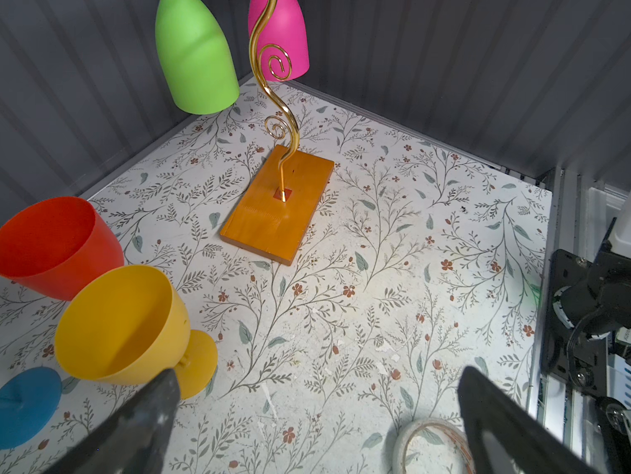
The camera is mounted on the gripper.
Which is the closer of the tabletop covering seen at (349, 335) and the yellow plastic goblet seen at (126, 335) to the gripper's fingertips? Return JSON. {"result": "yellow plastic goblet"}
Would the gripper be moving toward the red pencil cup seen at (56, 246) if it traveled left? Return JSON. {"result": true}
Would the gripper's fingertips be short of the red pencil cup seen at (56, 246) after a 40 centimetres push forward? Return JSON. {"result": false}
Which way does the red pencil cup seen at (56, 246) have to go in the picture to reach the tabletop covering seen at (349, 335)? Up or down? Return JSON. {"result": "down"}
